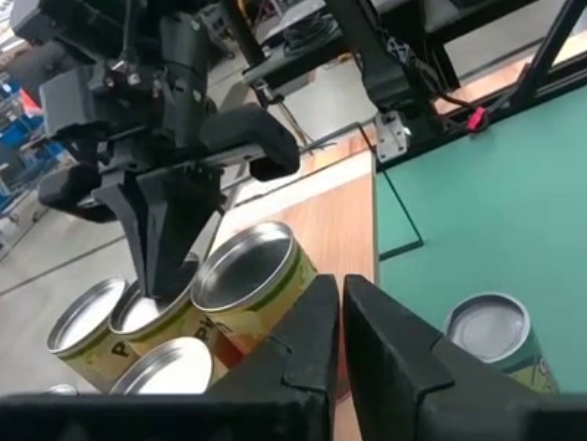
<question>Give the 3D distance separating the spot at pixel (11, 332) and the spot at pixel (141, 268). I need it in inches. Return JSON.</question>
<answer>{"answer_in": 149.4}</answer>
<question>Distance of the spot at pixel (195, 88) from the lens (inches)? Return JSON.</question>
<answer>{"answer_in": 13.0}</answer>
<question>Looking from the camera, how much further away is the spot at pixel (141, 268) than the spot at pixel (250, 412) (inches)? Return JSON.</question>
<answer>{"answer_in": 10.4}</answer>
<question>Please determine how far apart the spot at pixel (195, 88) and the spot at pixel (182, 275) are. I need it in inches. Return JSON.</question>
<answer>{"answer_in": 5.1}</answer>
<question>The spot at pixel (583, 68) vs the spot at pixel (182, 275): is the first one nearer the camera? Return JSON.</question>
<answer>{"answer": false}</answer>
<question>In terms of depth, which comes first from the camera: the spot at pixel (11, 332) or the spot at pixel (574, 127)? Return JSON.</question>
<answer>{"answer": "spot at pixel (574, 127)"}</answer>
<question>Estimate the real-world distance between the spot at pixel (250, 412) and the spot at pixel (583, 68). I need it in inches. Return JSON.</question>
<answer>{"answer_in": 30.6}</answer>
